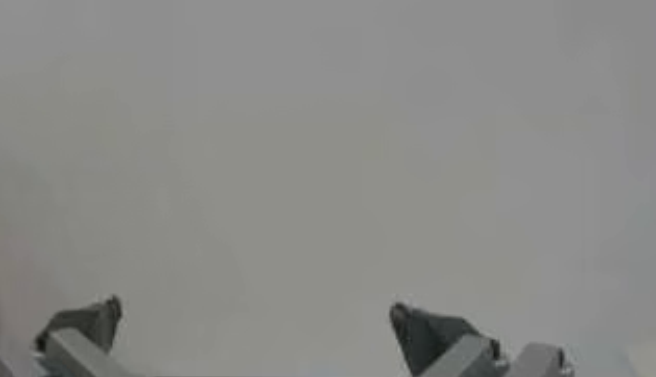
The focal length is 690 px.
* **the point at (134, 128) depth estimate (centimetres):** 64.2
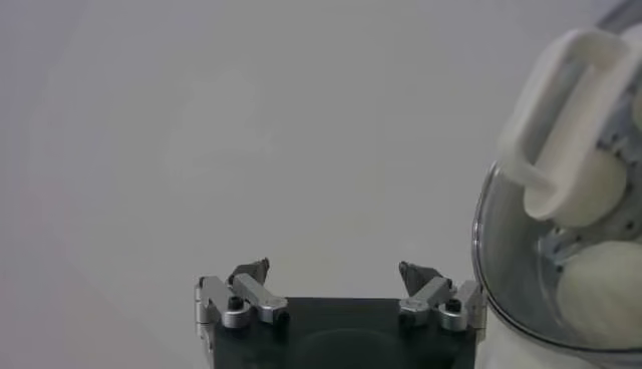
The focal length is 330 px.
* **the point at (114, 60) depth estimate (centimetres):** 54.9
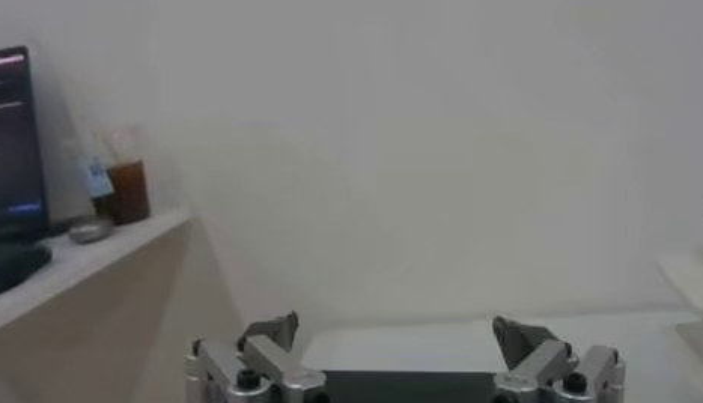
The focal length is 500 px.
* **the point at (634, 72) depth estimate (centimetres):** 56.1
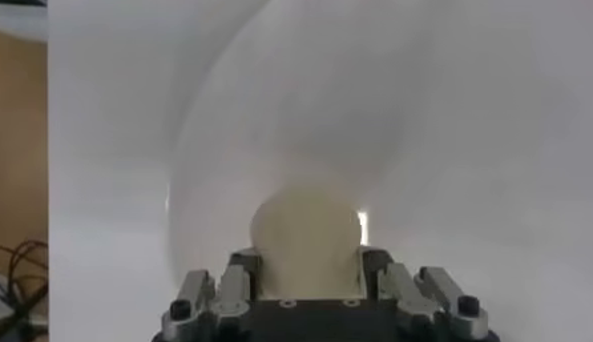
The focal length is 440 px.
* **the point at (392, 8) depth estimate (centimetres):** 22.4
